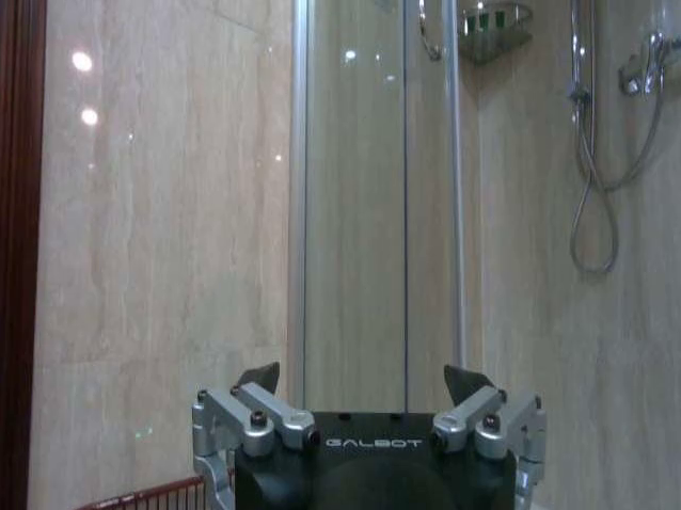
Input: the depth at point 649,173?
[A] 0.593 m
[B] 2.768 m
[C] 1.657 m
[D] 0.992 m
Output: D
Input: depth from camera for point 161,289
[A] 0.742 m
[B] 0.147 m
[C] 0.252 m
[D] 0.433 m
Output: A
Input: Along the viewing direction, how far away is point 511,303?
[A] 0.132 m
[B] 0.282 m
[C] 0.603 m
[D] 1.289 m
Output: D
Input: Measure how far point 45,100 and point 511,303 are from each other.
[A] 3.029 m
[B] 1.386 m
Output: B
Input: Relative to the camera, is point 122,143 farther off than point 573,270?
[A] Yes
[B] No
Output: B
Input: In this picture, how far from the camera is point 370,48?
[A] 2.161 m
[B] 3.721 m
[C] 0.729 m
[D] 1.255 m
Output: C
